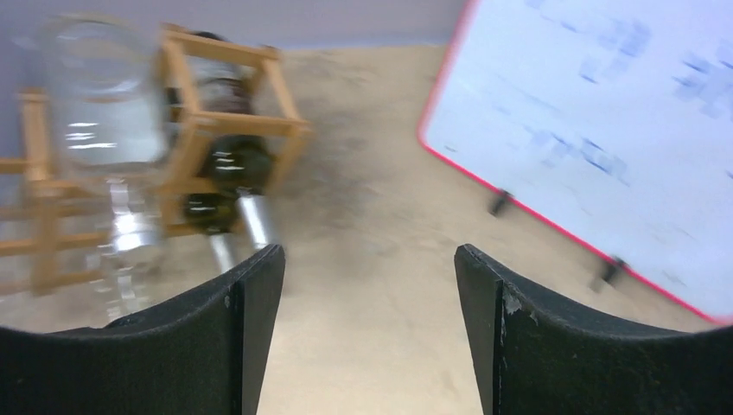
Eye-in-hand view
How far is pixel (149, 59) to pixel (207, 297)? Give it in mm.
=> 394 millimeters
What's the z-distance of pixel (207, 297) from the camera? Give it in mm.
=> 91 millimeters
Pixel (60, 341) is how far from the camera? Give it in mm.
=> 44 millimeters
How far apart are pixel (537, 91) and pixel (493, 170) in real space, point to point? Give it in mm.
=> 108 millimeters
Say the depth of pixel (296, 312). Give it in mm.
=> 500 millimeters
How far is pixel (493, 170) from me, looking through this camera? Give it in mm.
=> 483 millimeters
